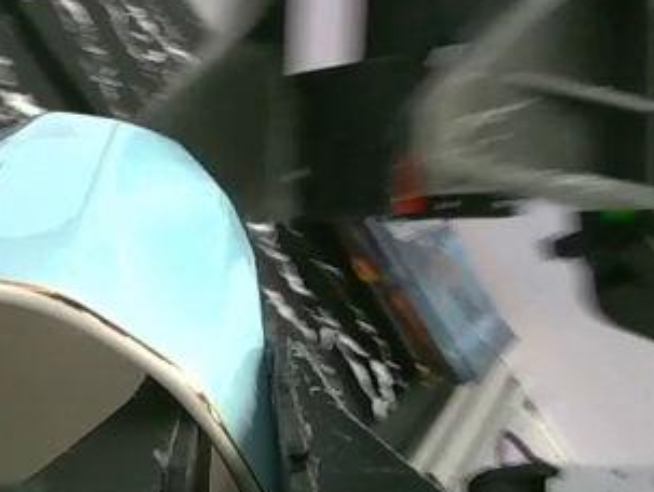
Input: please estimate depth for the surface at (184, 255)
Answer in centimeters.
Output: about 12.5 cm
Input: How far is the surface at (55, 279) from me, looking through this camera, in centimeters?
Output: about 9.8 cm
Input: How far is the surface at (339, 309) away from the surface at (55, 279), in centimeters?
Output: about 63.7 cm
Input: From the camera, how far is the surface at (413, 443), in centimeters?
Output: about 72.1 cm
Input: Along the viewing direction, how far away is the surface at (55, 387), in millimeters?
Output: about 152 mm
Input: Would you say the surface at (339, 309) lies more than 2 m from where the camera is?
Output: no
